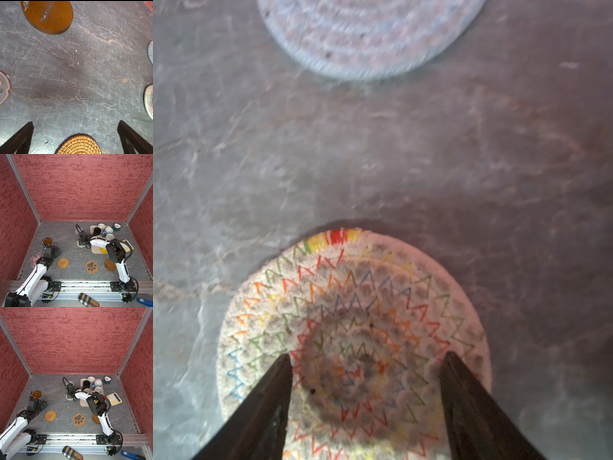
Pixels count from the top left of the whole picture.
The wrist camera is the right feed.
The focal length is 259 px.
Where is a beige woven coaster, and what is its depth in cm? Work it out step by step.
Location: (354, 302)
Endpoints: (219, 344), (488, 344)
Size in pixels = 488 - 219 = 269 px
Physical size ≈ 10.5 cm
Depth = focal length × physical size / size in pixels = 259 × 10.5 / 269 = 10.1 cm
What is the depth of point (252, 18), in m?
0.120
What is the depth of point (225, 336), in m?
0.106
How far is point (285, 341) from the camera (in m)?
0.102
